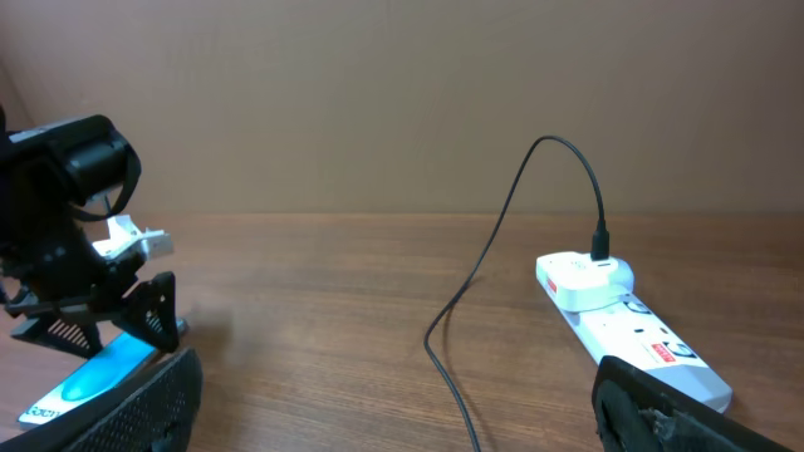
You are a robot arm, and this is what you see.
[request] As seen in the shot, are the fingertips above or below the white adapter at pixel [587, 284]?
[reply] The fingertips appear below the white adapter at pixel [587, 284] in the shot.
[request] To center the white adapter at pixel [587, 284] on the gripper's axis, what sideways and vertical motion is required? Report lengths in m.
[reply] The gripper should go 0.16 m to the right and 0.12 m down.
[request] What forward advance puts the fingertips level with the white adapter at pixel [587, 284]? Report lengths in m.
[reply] About 0.22 m, forward only.
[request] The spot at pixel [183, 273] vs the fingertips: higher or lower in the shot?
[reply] In the shot, the spot at pixel [183, 273] appears higher than the fingertips.
